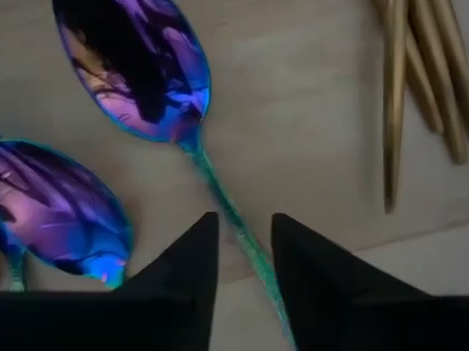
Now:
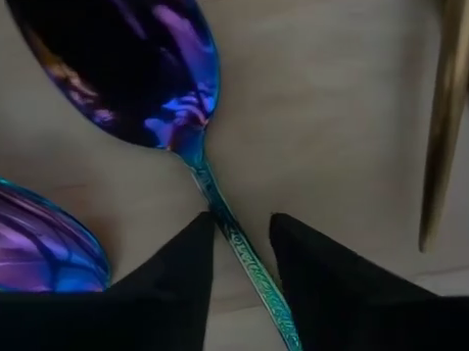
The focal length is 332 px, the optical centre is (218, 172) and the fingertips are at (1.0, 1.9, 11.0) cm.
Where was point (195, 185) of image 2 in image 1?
[197, 169]
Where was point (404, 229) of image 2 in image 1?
[368, 201]
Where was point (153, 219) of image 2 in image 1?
[166, 199]
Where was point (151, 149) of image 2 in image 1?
[158, 142]
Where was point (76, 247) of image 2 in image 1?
[112, 214]
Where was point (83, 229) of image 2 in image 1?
[115, 199]
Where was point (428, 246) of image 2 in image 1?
[393, 209]
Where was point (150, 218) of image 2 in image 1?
[164, 198]
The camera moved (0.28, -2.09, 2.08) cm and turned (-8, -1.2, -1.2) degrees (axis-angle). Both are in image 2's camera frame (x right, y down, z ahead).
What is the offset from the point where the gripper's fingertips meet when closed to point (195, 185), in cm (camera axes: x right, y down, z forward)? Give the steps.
Match in image 1: (197, 169)
Lens distortion: small
Without the rotation = (197, 169) rotated by (8, 1.2, 1.2) degrees = (204, 122)
Shift in y = 122 − 185 = -63 px
Pixels from centre = 122 − 172 = -50 px
Depth = (focal length × move down − pixels from centre × move ahead) ÷ shift = (332 × (-2.09) − (-50) × 2.08) ÷ (-63) = (-693.88 − (-104)) ÷ (-63) = -589.88 ÷ (-63) = 9.4 cm
Right of the camera = (x − centre x) × depth ÷ focal length = (195 − 218) × 9.4 ÷ 332 = -0.7 cm
Down from the camera = (y − centre y) × depth ÷ focal length = (185 − 172) × 9.4 ÷ 332 = 0.4 cm
From the fingertips = (right, down, depth) − fingertips = (-0.7, 0.4, 9.4) − (1.0, 1.9, 11.0) = (-1.7, -1.5, -1.6) cm
Between the fingers? no
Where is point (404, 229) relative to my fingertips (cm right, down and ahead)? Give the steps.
Match in image 1: (368, 201)
Lens distortion: small
Without the rotation = (368, 201) rotated by (8, 1.2, 1.2) degrees = (376, 158)
Shift in y = 158 − 229 = -71 px
Pixels from centre = 158 − 172 = -14 px
Depth = (focal length × move down − pixels from centre × move ahead) ÷ shift = (332 × (-2.09) − (-14) × 2.08) ÷ (-71) = (-693.88 − (-29.12)) ÷ (-71) = -664.76 ÷ (-71) = 9.4 cm
Right of the camera = (x − centre x) × depth ÷ focal length = (404 − 218) × 9.4 ÷ 332 = 5.3 cm
Down from the camera = (y − centre y) × depth ÷ focal length = (229 − 172) × 9.4 ÷ 332 = 1.6 cm
From the fingertips = (right, down, depth) − fingertips = (5.3, 1.6, 9.4) − (1.0, 1.9, 11.0) = (4.3, -0.3, -1.6) cm
Between the fingers? maybe
